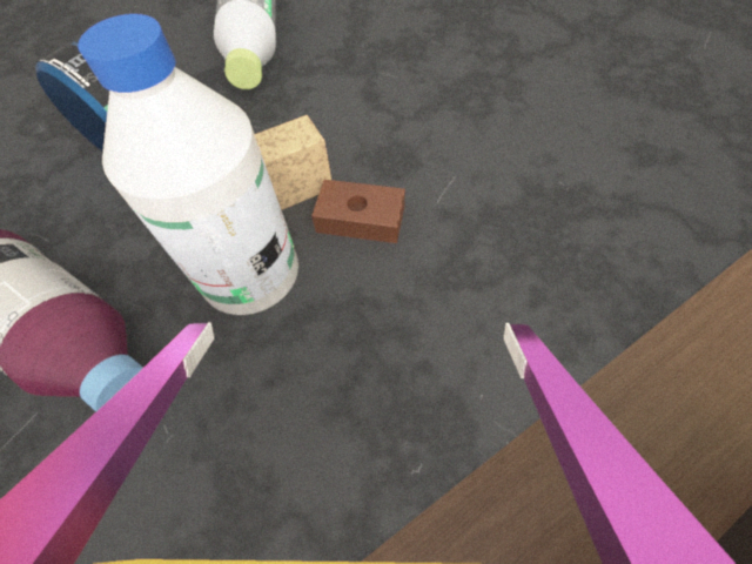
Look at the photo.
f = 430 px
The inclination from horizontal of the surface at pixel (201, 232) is 90°.
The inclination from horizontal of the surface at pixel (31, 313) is 6°.
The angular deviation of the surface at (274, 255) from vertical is 0°.
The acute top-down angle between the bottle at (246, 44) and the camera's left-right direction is 83°.
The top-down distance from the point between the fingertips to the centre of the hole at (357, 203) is 0.137 m.
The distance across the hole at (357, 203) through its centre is 0.015 m.
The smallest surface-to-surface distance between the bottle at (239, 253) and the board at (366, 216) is 0.020 m.
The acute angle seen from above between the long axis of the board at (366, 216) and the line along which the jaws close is 10°.
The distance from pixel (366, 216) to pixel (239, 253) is 0.099 m.
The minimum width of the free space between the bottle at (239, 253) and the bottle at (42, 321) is 0.044 m.
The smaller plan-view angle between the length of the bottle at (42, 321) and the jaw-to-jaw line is 34°.
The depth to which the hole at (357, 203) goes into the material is 0.007 m.
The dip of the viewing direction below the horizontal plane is 60°.
